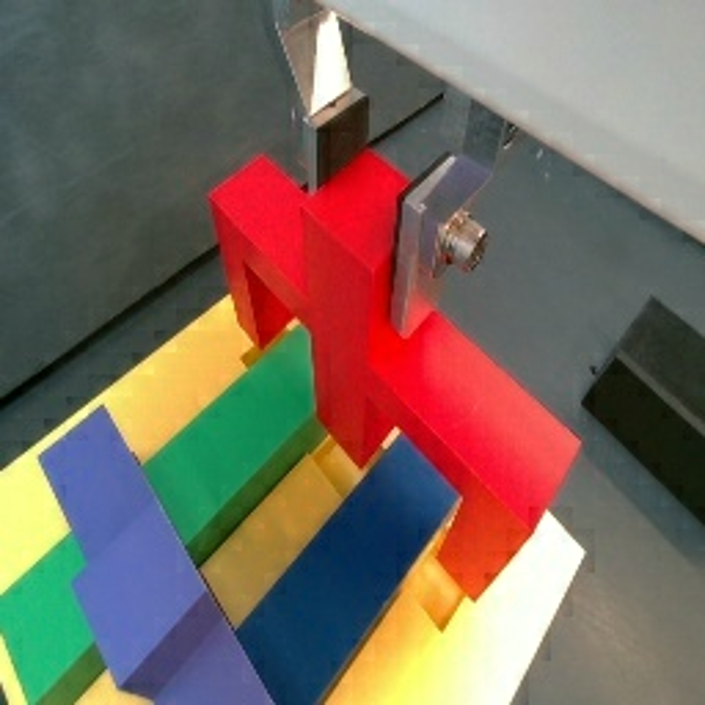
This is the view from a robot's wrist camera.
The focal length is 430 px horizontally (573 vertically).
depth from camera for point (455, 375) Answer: About 14.7cm.
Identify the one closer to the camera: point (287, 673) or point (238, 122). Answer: Point (287, 673).
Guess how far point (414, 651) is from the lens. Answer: About 19.9cm.
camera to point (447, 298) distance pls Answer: About 37.1cm.
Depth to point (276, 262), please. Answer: About 17.2cm.
